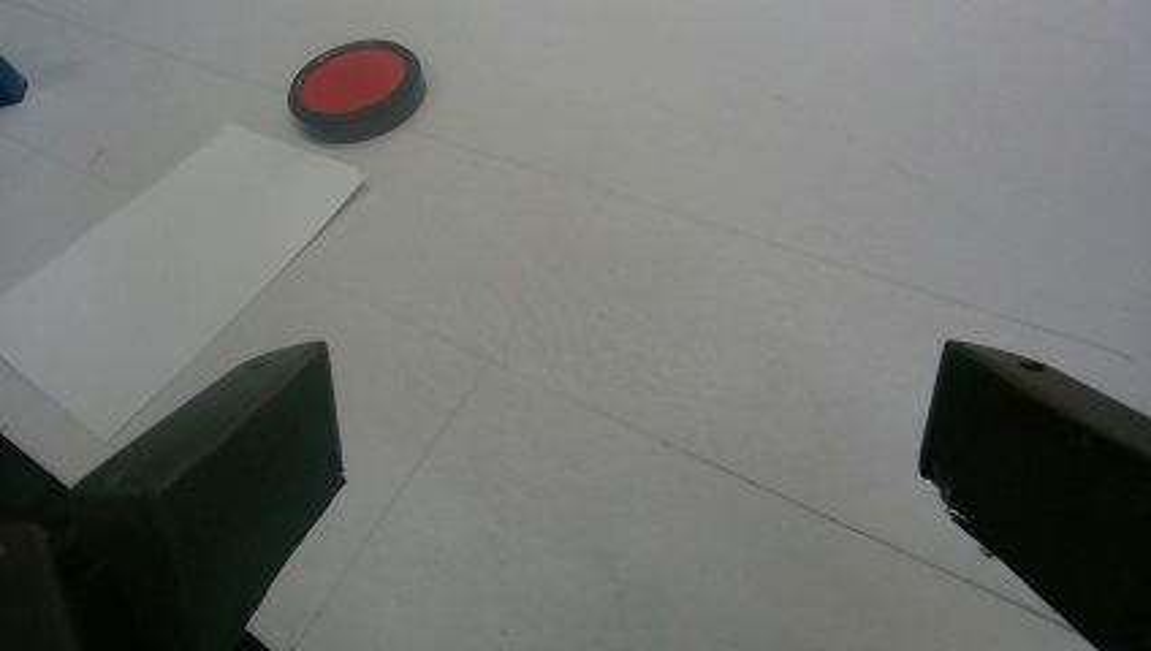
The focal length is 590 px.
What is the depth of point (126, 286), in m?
0.254
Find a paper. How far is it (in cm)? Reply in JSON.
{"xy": [112, 316], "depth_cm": 24.6}
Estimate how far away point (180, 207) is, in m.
0.279
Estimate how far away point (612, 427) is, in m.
0.193
